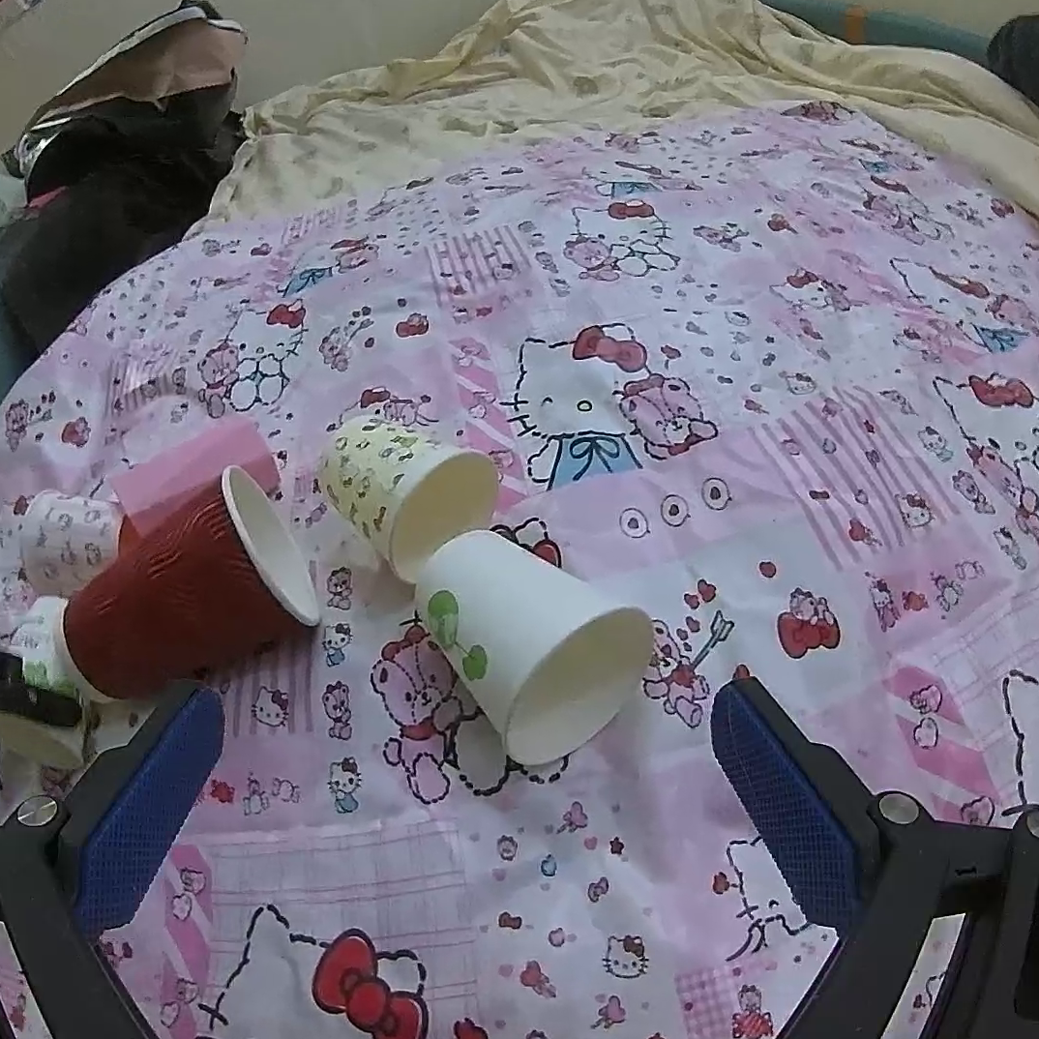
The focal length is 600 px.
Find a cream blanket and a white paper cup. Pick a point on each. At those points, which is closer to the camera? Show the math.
Cream blanket: pixel (622, 47), depth ≈ 94.7 cm
White paper cup: pixel (551, 655), depth ≈ 18.4 cm
Compare the depths: 18.4 < 94.7
Closer: white paper cup
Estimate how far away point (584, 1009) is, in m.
0.149
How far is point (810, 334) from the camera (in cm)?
32.3
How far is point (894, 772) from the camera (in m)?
0.170
